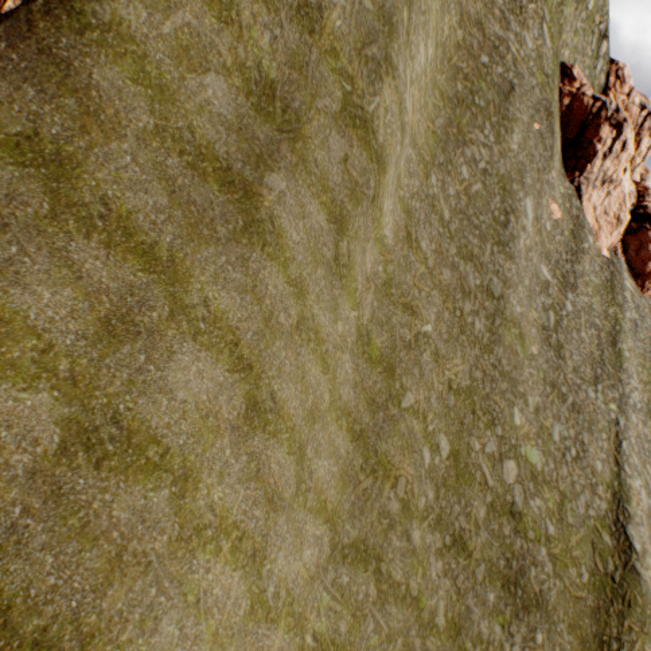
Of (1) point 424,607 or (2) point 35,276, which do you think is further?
(1) point 424,607

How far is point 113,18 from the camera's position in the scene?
1024 cm

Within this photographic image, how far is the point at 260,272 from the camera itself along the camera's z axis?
12.0m

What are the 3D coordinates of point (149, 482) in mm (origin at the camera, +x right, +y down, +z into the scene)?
(-3628, 3264, 9085)

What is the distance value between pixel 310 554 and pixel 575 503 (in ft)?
68.5

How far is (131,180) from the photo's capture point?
395 inches

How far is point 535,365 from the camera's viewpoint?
2771cm

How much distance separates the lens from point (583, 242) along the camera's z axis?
3745 centimetres

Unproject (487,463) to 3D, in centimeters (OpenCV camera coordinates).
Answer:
(860, 730, 2235)

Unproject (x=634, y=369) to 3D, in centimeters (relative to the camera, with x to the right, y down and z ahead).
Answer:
(2730, 388, 3685)

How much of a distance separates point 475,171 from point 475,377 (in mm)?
12801

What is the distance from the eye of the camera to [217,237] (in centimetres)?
1121

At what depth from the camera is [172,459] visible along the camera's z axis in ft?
31.2

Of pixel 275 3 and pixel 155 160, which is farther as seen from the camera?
pixel 275 3

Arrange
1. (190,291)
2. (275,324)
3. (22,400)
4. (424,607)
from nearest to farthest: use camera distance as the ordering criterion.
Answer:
(22,400) → (190,291) → (275,324) → (424,607)

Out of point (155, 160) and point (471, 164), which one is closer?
point (155, 160)

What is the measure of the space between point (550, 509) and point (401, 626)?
13.2 meters

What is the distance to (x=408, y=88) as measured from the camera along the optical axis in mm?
19432

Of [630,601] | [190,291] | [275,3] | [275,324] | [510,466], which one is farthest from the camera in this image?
[630,601]

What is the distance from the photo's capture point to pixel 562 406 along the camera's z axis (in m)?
28.8

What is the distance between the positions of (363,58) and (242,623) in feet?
59.8

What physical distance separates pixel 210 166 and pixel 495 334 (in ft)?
63.2

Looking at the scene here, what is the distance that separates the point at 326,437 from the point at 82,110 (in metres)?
11.2
